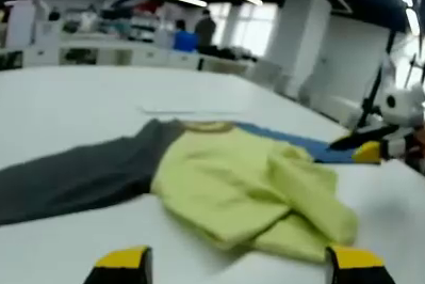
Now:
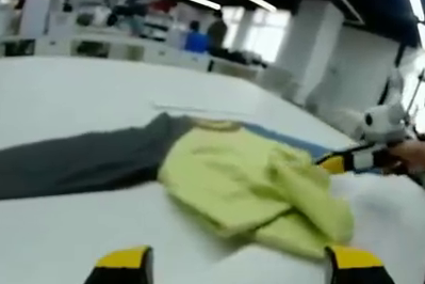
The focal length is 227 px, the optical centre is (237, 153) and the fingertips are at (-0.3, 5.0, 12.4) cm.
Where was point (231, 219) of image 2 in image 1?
[229, 228]
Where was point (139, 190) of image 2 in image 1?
[133, 205]
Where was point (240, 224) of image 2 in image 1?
[238, 233]
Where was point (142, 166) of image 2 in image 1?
[134, 178]
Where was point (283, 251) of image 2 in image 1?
[284, 256]
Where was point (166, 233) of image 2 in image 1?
[163, 247]
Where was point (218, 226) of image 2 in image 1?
[216, 238]
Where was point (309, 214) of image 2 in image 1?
[309, 215]
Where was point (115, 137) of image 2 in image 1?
[106, 148]
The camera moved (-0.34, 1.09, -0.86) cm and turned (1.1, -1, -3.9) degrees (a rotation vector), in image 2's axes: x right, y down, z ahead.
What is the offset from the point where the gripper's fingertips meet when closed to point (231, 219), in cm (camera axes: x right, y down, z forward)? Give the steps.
In image 1: (229, 228)
Lens distortion: too large to triangulate
Depth by eye ≈ 21.6 cm
Right of the camera ≈ -0.6 cm
Down from the camera ≈ 6.5 cm
From the fingertips = (right, down, depth) - fingertips = (-0.6, 6.5, 21.6) - (-0.3, 5.0, 12.4) = (-0.3, 1.5, 9.2) cm
Between the fingers? no
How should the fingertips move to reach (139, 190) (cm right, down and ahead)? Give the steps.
In image 1: (133, 205)
Lens distortion: too large to triangulate
Depth by eye ≈ 22.9 cm
Right of the camera ≈ -10.8 cm
Down from the camera ≈ 4.0 cm
From the fingertips = (right, down, depth) - fingertips = (-10.8, 4.0, 22.9) - (-0.3, 5.0, 12.4) = (-10.5, -1.0, 10.5) cm
Between the fingers? no
